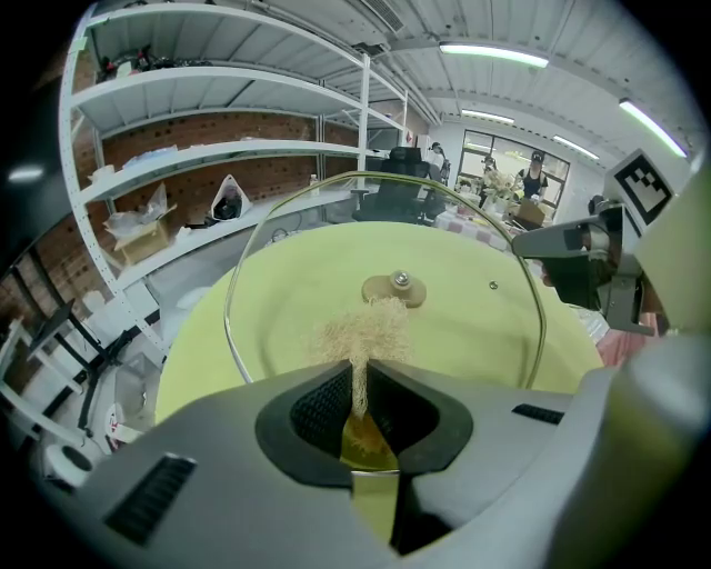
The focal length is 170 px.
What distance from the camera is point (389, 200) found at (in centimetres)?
167.7

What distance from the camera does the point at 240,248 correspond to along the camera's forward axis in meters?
1.404

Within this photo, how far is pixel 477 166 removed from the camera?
4143 mm

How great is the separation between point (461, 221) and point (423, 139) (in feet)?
15.778

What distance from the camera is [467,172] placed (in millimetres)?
4448

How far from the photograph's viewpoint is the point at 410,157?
1.469 metres

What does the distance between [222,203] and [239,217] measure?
231 mm

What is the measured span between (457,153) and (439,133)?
0.870 meters

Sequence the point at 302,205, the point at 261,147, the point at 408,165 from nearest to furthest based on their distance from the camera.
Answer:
the point at 261,147 → the point at 302,205 → the point at 408,165

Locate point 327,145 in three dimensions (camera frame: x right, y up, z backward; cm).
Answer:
(-23.0, 103.5, -109.1)

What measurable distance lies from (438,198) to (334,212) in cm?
138.8

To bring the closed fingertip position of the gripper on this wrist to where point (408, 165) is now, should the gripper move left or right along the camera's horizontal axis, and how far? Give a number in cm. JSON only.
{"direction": "right", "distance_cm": 52.5}

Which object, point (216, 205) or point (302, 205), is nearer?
point (216, 205)

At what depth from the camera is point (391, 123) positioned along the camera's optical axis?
1588 millimetres

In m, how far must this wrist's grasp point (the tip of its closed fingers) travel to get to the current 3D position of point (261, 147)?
1.154

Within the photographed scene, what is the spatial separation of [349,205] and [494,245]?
7.202 feet

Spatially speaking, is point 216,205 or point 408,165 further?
point 408,165

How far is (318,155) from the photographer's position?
1.674 metres

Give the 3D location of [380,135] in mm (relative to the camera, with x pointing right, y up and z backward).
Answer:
(358, 2167, -2066)

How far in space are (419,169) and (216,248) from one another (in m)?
2.061

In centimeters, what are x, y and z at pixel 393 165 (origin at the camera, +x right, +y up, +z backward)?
(39.6, 121.1, -157.3)

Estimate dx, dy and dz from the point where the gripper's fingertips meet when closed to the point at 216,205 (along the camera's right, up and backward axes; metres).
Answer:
(-0.859, 0.496, -0.680)

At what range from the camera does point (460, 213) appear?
2.950 feet

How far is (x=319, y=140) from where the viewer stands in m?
1.577

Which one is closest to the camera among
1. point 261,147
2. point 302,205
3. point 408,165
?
point 261,147
